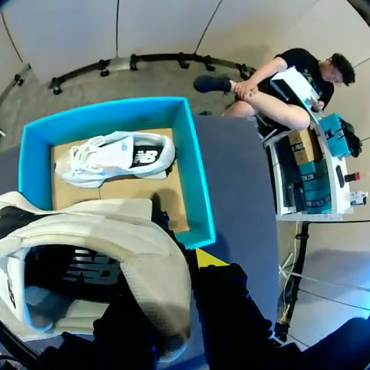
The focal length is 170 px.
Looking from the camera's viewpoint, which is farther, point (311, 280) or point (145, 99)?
point (311, 280)

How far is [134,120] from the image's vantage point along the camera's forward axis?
35.5 centimetres

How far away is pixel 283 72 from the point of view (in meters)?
0.727

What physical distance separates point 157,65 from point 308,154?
1643mm

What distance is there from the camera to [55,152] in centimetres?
34.2

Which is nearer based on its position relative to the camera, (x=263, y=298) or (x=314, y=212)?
(x=263, y=298)

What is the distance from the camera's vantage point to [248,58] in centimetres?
146.0

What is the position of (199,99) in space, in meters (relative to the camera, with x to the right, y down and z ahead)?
(0.139, -0.817, 1.419)

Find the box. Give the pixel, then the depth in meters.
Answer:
(194,176), 0.331 meters

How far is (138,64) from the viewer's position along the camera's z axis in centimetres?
131.5

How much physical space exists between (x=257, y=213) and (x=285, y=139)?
108.0 cm

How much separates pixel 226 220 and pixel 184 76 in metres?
1.577

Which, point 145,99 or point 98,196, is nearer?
point 145,99

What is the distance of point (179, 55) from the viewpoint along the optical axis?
137.8cm

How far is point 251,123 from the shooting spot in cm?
53.9

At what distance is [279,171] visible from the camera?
1.369 meters

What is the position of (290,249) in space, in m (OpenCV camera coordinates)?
(1.215, 0.737, 1.493)

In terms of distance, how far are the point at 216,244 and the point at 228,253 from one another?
0.049m
